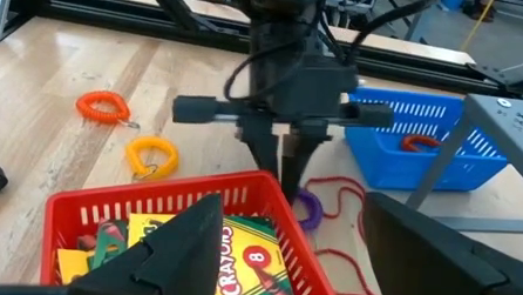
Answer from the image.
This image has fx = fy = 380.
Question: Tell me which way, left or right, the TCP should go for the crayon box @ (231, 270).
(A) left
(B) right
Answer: (A)

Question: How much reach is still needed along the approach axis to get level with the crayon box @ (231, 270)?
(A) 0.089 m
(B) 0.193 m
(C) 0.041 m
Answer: (A)

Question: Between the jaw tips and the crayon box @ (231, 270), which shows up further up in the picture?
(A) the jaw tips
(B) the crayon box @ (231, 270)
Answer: (A)

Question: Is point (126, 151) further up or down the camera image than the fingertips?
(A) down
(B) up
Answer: (B)

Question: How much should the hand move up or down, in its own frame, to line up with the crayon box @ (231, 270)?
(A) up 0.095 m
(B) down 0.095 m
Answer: (B)

